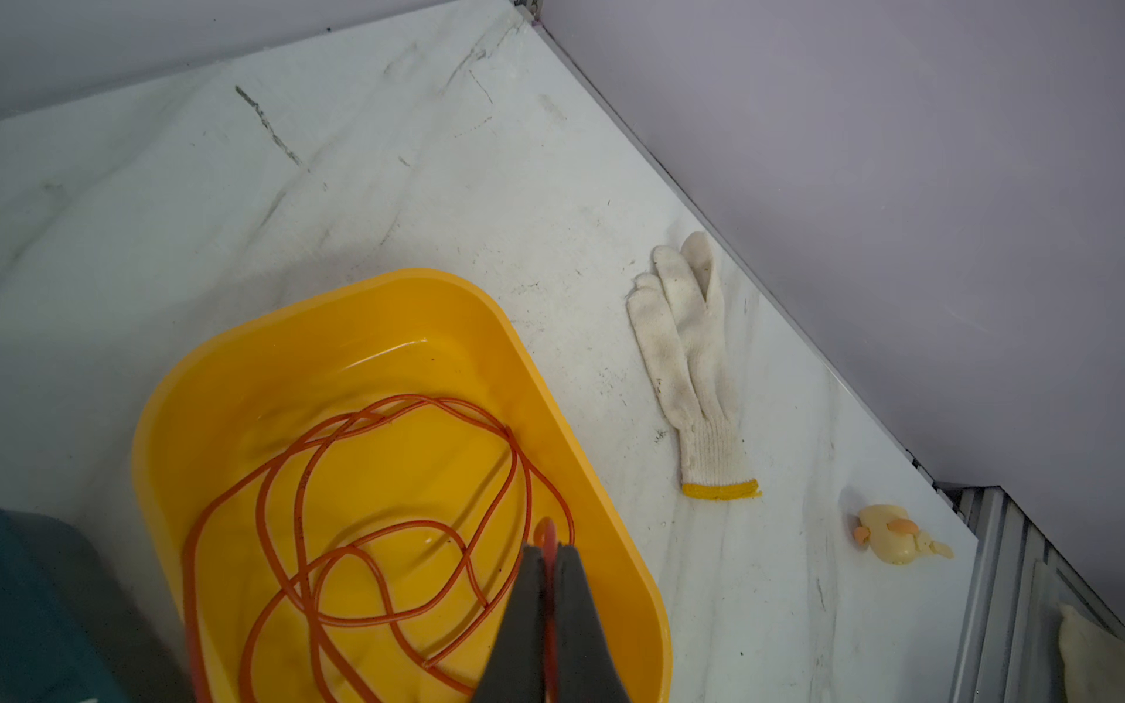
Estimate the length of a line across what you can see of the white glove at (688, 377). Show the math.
Real span ≈ 20.3 cm
Edge pixels: (664, 246), (712, 499)
Span in pixels = √((712 − 664)² + (499 − 246)²) = 258 px
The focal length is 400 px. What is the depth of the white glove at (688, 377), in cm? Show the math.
Distance = focal length × real span ÷ span in pixels = 400 × 20.3 ÷ 258 = 31.5 cm
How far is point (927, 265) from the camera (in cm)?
35.2
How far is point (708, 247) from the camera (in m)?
0.339
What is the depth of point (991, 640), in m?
0.346
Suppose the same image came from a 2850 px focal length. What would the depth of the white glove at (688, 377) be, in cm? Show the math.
Distance = focal length × real span ÷ span in pixels = 2850 × 20.3 ÷ 258 = 224.2 cm
